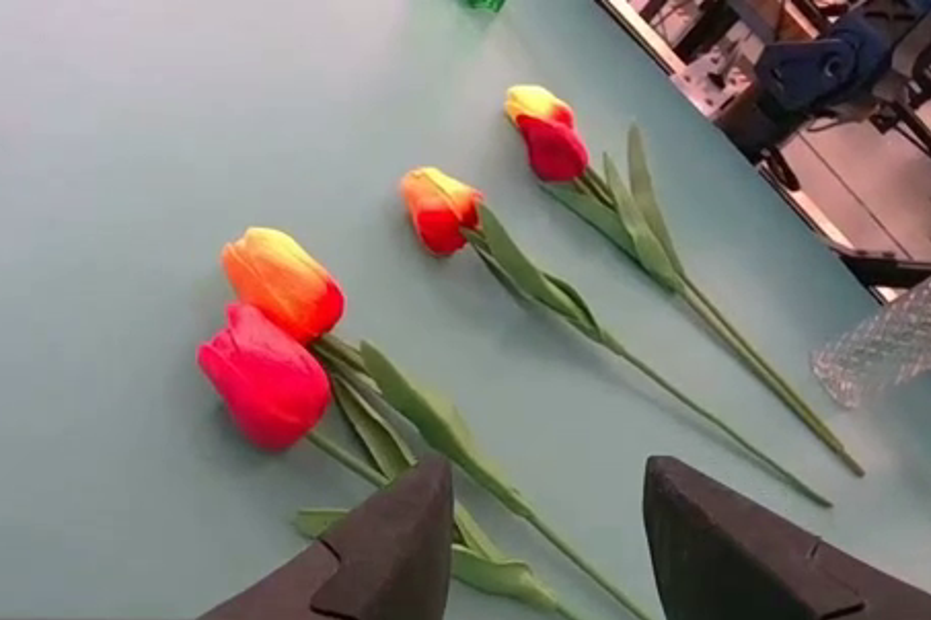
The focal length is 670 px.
Move the red tulip @ (266, 372), not the camera: which way, horizontally, gets it centred in the image?
right
So in this frame, is the orange tulip @ (282, 284) off to the right or the left of the gripper?
left
